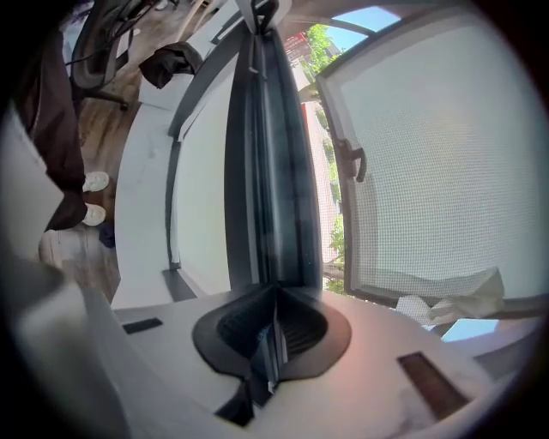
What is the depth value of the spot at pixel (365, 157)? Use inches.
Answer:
12.1 inches
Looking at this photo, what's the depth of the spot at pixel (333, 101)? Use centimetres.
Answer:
35.6 centimetres
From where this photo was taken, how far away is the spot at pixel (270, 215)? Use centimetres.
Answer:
11.1 centimetres
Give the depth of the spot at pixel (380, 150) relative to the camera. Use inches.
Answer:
10.6 inches
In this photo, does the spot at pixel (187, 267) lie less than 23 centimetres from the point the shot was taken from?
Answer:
no
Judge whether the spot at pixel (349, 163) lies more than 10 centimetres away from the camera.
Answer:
yes
